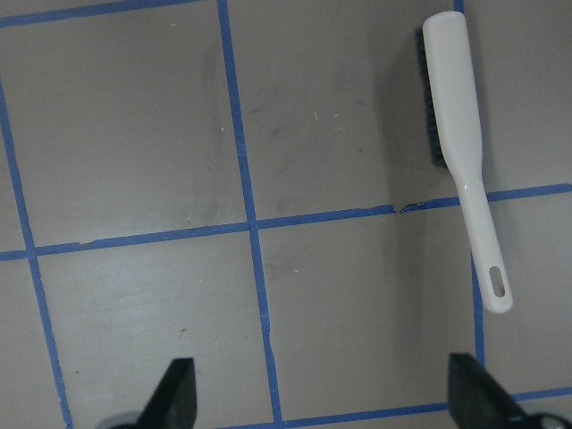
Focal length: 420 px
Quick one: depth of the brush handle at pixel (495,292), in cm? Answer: ~38.2 cm
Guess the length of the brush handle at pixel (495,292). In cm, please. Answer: ~12.2 cm
